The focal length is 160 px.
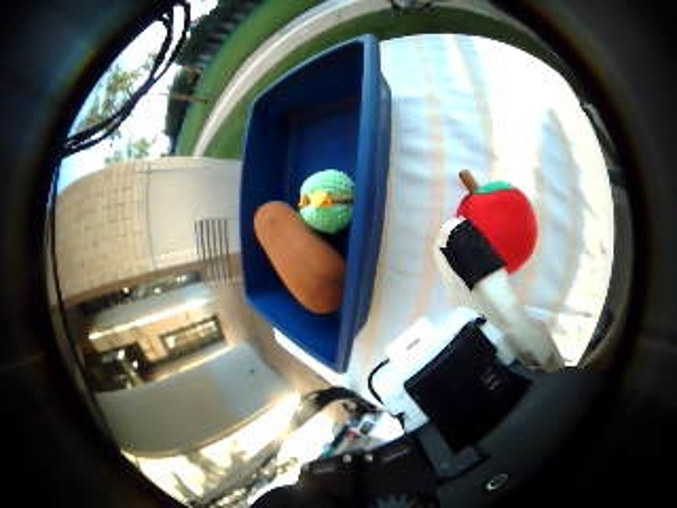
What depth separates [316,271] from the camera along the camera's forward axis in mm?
174

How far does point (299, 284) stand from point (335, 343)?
0.338ft

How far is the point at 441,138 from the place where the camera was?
0.15 m

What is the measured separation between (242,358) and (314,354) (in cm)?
449.8

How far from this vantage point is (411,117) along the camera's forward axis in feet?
0.52

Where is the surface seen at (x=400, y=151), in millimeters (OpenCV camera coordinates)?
(82, -127, 179)

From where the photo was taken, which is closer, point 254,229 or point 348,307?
point 348,307

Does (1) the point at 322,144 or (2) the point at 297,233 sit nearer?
(2) the point at 297,233

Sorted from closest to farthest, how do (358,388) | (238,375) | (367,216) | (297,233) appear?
(367,216), (297,233), (358,388), (238,375)

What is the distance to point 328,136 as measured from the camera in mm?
234

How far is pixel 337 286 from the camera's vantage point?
0.18m

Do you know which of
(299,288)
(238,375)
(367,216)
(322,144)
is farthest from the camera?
(238,375)

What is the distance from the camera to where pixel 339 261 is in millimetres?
188

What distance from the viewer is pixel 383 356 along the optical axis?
9.25 inches

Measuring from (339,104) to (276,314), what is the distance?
0.37 metres

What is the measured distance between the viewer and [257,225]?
0.796ft

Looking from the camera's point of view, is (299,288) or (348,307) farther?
(299,288)

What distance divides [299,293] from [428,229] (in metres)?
0.17

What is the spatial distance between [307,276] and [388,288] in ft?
0.38

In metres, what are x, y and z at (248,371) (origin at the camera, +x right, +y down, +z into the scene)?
(-1.999, 2.743, 2.759)

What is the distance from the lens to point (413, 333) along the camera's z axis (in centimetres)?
20.0

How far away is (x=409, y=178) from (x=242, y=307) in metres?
3.78

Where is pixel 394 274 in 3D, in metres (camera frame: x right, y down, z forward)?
(0.078, 0.033, 0.210)
